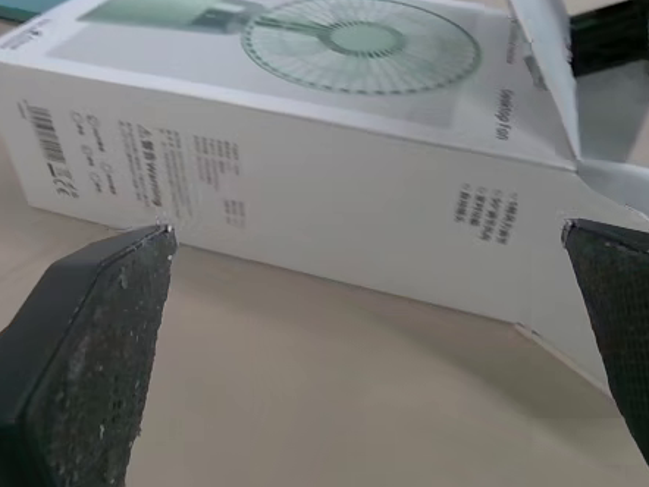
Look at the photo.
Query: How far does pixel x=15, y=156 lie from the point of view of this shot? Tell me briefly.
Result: Pixel x=15, y=156 sits about 26.4 cm away.
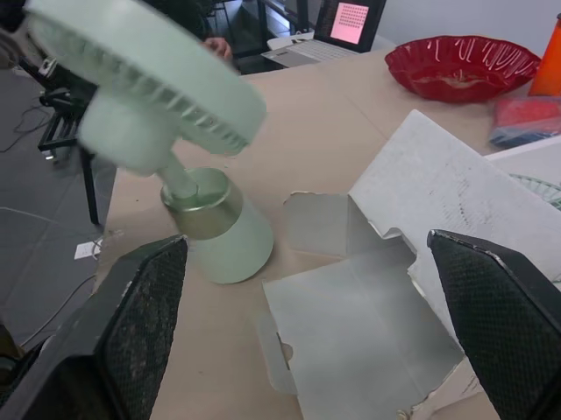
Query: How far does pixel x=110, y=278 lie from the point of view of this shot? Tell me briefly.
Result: Pixel x=110, y=278 sits about 6.9 cm away.
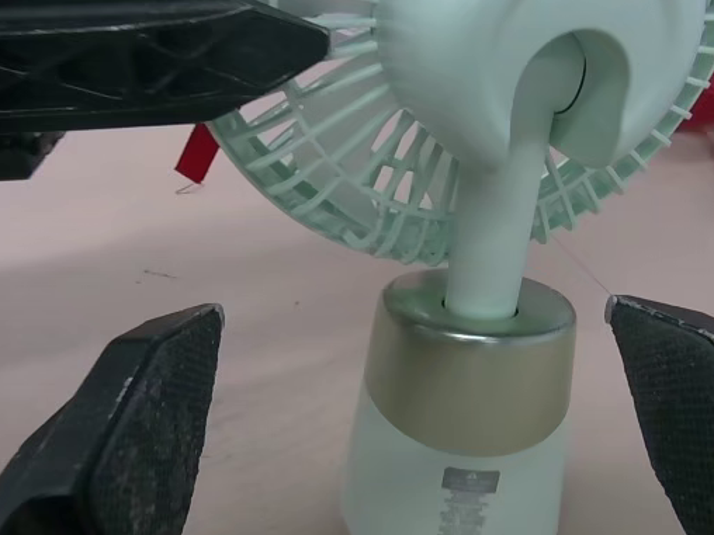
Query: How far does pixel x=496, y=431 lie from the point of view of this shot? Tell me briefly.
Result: Pixel x=496, y=431 sits about 14.6 cm away.
